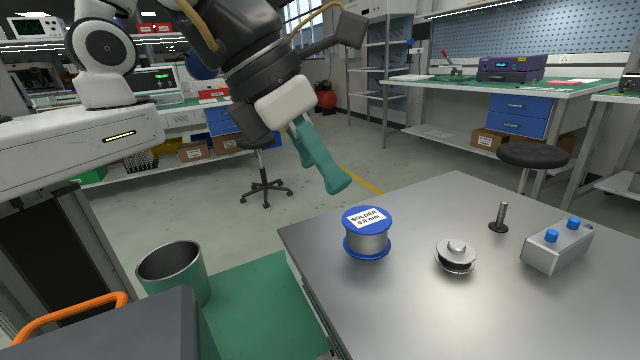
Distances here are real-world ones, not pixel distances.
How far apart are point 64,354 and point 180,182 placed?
301.5cm

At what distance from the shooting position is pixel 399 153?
3.135 m

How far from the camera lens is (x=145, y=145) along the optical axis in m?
0.518

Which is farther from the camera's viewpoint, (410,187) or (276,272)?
(410,187)

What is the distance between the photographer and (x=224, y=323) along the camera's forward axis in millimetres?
350

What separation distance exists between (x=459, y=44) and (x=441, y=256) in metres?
3.261

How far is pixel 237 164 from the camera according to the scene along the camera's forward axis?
3.245 meters

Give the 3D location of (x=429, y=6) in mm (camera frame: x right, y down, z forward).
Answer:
(1275, -2019, 3049)

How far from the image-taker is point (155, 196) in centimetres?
261.1

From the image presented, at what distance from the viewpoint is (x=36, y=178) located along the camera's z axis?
1.216 feet

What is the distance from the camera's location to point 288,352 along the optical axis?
12.15 inches

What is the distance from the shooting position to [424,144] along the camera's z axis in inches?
131.89

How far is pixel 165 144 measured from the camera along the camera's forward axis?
133.67 inches

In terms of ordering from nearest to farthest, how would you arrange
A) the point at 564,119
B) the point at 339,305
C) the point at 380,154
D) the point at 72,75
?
the point at 339,305 < the point at 564,119 < the point at 380,154 < the point at 72,75

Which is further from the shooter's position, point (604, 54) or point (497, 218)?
point (604, 54)

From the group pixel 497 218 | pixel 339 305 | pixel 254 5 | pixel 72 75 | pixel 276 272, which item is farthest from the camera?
pixel 72 75

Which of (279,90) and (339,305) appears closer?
(279,90)

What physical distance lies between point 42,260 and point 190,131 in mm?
5063

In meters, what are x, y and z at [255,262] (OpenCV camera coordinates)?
(-0.111, 0.142, 0.451)

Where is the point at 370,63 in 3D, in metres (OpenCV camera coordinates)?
(0.808, -1.865, 4.193)

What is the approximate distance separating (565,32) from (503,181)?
4.003ft

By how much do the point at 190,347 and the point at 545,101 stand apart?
7.239 ft

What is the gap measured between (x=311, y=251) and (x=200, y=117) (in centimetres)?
556.7
